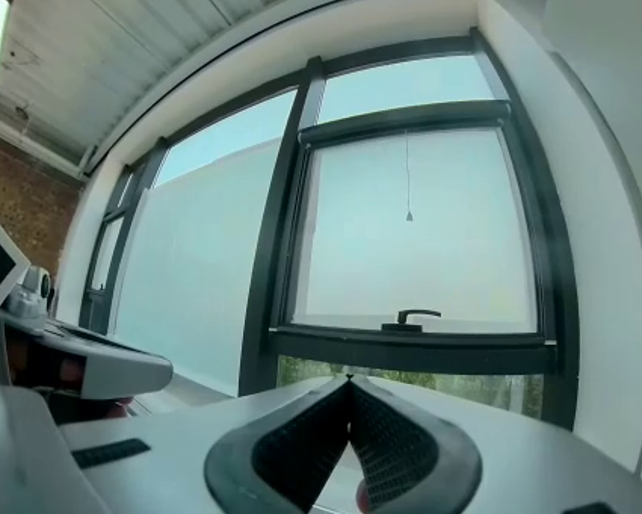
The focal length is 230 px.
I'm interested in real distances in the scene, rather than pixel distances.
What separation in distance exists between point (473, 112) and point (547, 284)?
641mm

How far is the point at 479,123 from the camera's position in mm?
649

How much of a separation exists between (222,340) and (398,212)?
877 millimetres

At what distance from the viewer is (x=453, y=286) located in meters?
0.61

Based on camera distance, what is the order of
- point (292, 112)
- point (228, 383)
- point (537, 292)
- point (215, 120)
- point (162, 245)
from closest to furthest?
point (537, 292)
point (228, 383)
point (292, 112)
point (162, 245)
point (215, 120)

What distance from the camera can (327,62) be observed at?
1.21m

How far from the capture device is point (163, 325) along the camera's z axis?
45.50 inches

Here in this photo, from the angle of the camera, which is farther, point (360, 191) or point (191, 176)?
point (191, 176)

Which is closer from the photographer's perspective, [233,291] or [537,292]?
[537,292]

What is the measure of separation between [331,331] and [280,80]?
5.392ft

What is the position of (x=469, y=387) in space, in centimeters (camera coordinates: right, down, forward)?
(41.2, 37.3, 50.9)

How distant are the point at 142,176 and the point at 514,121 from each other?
105.51 inches

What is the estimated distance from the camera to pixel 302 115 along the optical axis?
0.98m

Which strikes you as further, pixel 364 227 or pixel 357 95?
pixel 357 95

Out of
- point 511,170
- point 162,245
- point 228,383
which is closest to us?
point 511,170

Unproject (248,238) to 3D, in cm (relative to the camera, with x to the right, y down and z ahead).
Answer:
(-32.5, -8.5, 100.9)

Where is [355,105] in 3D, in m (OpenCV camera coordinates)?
(0.161, -0.779, 1.038)

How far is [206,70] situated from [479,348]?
7.161 feet

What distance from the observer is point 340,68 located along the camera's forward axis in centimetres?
118.3

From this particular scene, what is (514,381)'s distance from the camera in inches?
18.00

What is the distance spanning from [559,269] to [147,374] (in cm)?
76.5

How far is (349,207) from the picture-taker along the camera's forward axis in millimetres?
845

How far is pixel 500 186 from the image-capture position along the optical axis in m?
0.62
